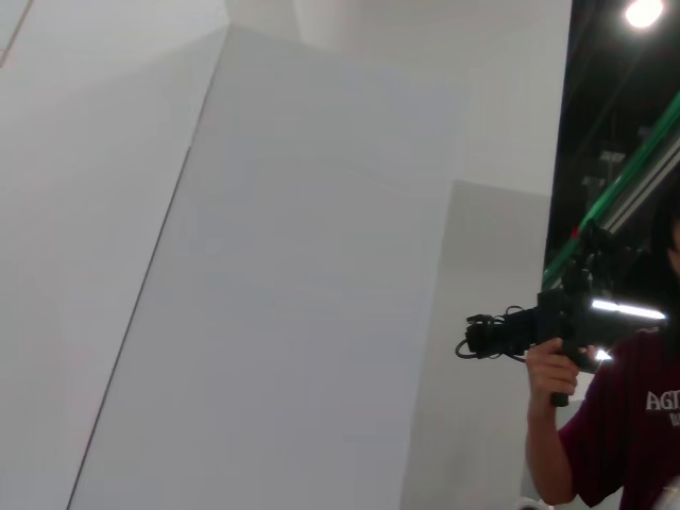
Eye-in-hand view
Q1. Is pixel x=163, y=460 more than 15 in from where the picture was taken? Return JSON.
A1. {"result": true}

Q2. Which is the closer of the two, pixel x=646, y=460 or pixel x=536, y=88? Return JSON.
A2. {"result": "pixel x=646, y=460"}

Q3. how much further is pixel x=470, y=71 than pixel x=378, y=215 from the cam
Measure in inches. Roughly is fine. Return JSON.
A3. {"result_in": 51}

